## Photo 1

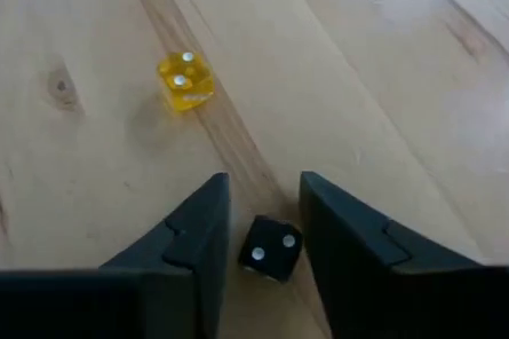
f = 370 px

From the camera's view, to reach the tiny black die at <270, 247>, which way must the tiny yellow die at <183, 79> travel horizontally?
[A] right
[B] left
A

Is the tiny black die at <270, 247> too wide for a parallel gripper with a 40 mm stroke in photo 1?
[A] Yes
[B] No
B

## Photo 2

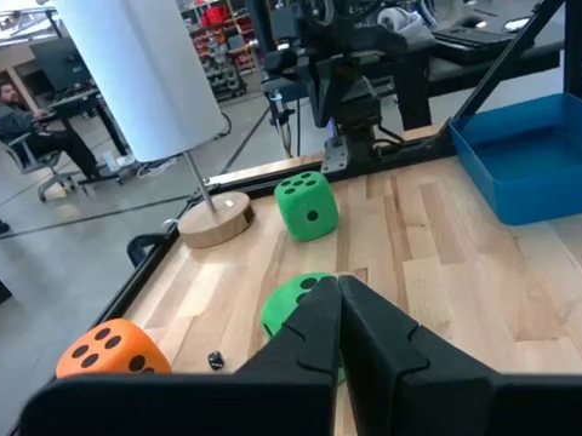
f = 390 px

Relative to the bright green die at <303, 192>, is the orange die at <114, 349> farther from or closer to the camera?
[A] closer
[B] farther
A

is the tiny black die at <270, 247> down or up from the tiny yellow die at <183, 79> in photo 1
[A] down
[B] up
A

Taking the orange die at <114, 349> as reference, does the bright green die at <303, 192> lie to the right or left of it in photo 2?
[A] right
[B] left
A

